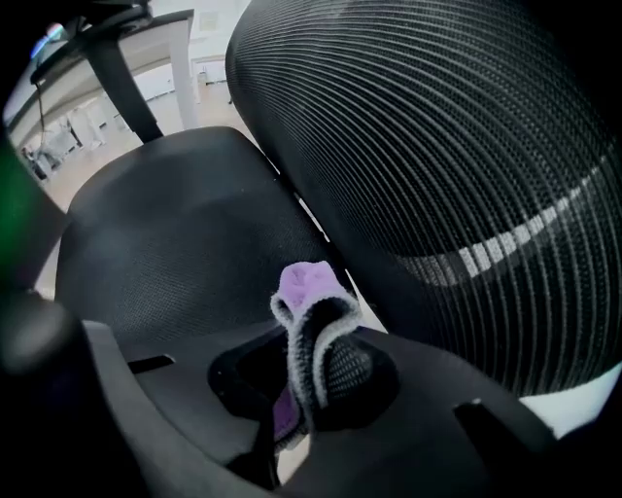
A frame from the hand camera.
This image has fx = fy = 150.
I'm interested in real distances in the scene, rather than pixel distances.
[request] Distance, pixel (292, 315) to pixel (264, 308)?
[reply] Best guess: 4.6 centimetres.
[request] From where this photo was taken, how far away is pixel (192, 146)?
[reply] About 18.3 centimetres.
[request] Does pixel (234, 218) fall at a range of less than 7 centimetres from the camera?
[reply] No.
